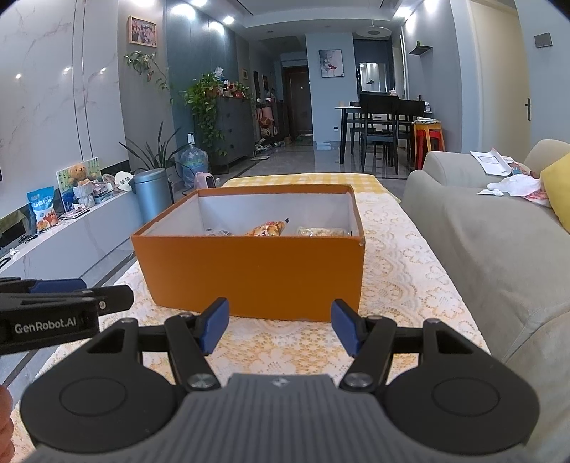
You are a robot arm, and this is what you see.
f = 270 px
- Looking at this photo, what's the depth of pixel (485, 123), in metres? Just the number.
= 1.82
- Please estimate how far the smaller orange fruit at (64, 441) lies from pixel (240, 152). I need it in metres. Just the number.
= no smaller orange fruit in view
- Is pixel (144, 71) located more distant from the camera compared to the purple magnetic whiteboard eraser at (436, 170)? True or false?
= no purple magnetic whiteboard eraser in this image
